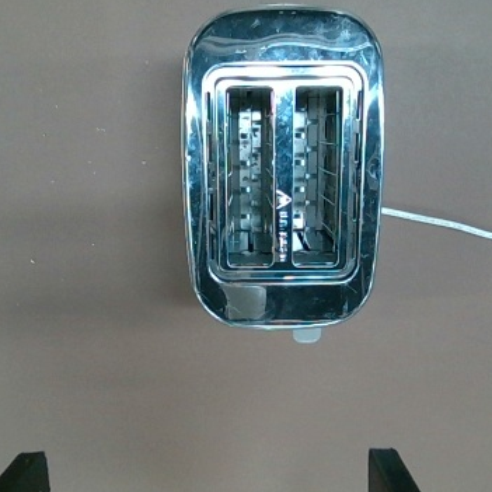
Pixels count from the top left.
Input: How far does the TCP still need to travel forward to reach the level of the toaster? Roughly is fine. Answer in a sentence.
Output: The forward distance from the fingertips along the approach axis to the toaster is 26 centimeters.
Input: Which way is the toaster from the fingertips, left or right, and how far? Roughly is fine. Answer in a sentence.
Output: The horizontal offset in the image from the tool tip to the toaster is 4 centimeters to the right.
Input: My hand camera: how far up or down to the toaster from my aim? Roughly is fine. Answer in a sentence.
Output: Measured in the wrist cam image, the toaster's vertical distance from the end effector's aim line is 11 centimeters up.
